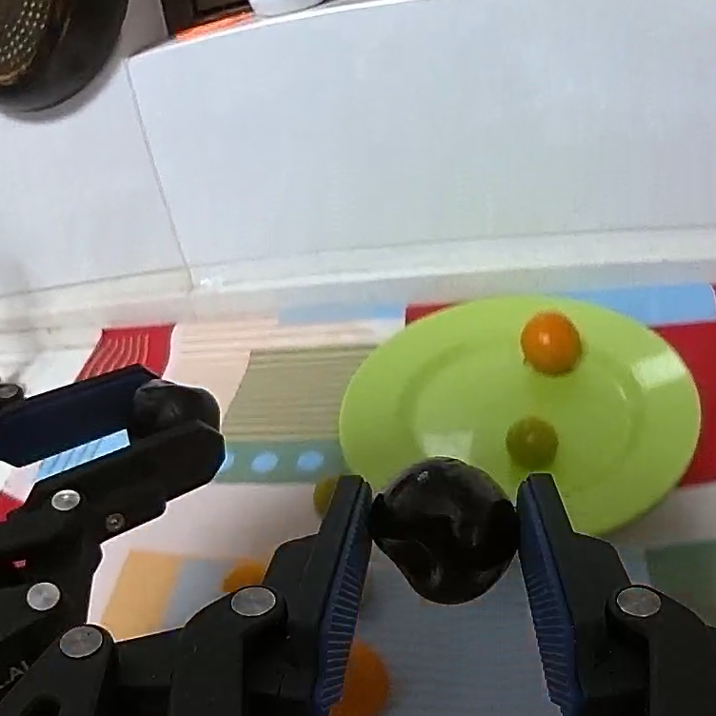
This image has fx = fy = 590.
Q: Can you tell me which is farther away, the round lime-green plastic plate @ (447, 385) or the dark fruit @ (443, 522)?
A: The round lime-green plastic plate
Q: how wide would u say the dark fruit @ (443, 522) is
A: 27 millimeters
Q: How far off is the dark fruit @ (443, 522) from the round lime-green plastic plate @ (447, 385)?
A: 281 millimeters
